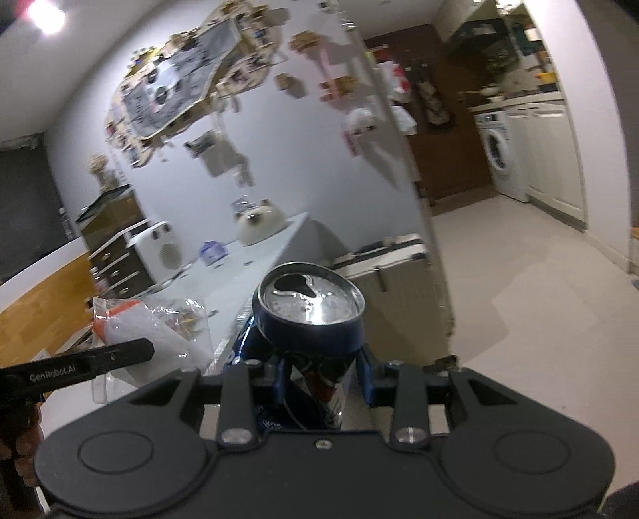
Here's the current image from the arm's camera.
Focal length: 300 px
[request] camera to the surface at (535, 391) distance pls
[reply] It's roughly 0.8 metres from the lens.
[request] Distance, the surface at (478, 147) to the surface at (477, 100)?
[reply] Estimated: 0.5 metres.
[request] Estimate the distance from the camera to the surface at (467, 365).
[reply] Looks like 1.1 metres.
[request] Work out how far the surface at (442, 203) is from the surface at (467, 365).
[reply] My estimate is 2.3 metres.
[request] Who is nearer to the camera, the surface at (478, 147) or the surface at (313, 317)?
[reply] The surface at (313, 317), it seems.
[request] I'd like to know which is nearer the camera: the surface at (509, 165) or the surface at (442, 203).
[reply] I'd say the surface at (509, 165).
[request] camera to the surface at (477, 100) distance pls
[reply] Its depth is about 2.3 metres.
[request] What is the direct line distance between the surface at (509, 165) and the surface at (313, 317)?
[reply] roughly 2.7 metres
